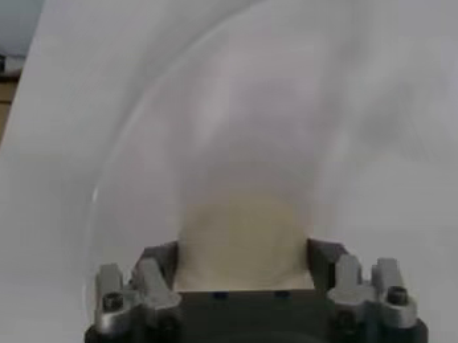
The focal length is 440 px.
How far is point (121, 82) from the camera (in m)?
0.26
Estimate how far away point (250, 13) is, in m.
0.23
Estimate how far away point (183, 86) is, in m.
0.23
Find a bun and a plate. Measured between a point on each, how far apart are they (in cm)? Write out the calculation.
Bun: at (245, 239), depth: about 22.9 cm
Plate: at (441, 146), depth: about 25.5 cm
Offset in the image plane: about 12.5 cm
Depth offset = 25.5 - 22.9 = 2.6 cm
Total distance = sqrt(offset in the image plane^2 + depth offset^2) = sqrt(12.5^2 + 2.6^2) = 12.8 cm
